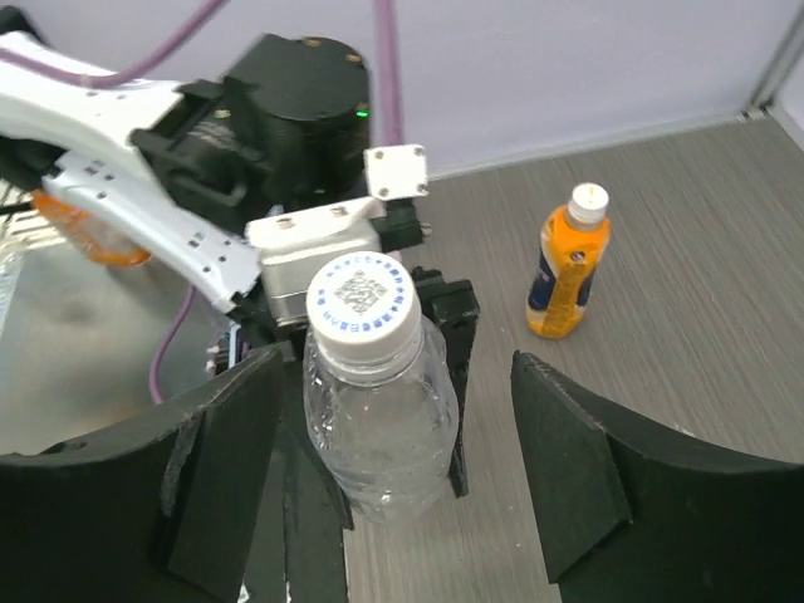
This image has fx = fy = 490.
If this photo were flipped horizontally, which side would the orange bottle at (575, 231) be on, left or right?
Left
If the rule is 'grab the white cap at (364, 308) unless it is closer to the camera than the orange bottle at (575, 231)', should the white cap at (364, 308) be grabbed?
No
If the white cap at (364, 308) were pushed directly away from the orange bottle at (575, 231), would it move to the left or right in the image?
Left
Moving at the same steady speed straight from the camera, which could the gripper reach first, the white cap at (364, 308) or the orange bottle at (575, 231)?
The white cap
